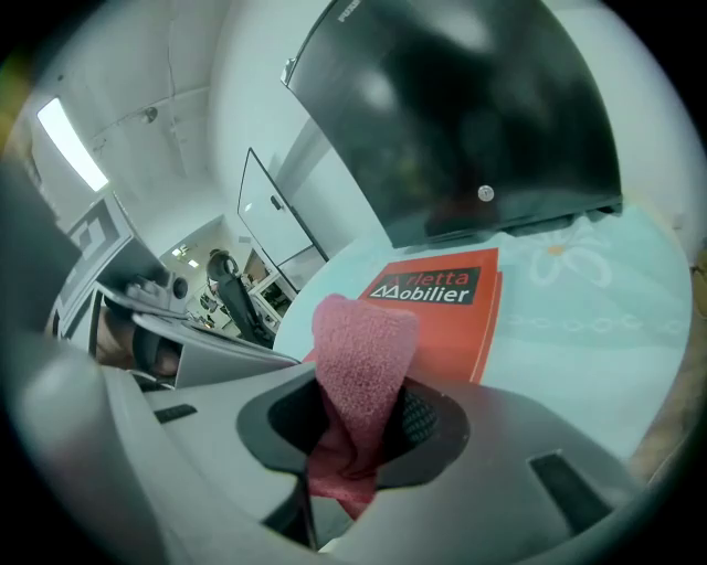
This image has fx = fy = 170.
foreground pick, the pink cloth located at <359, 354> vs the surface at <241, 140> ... The pink cloth located at <359, 354>.
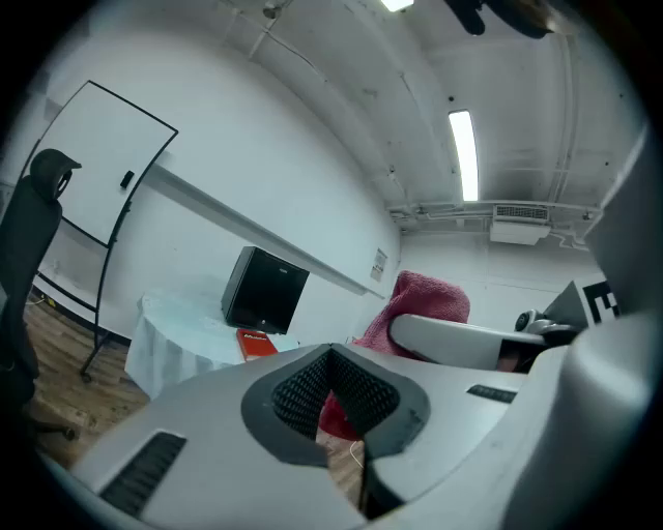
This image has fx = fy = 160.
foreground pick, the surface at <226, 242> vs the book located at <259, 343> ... The book located at <259, 343>.
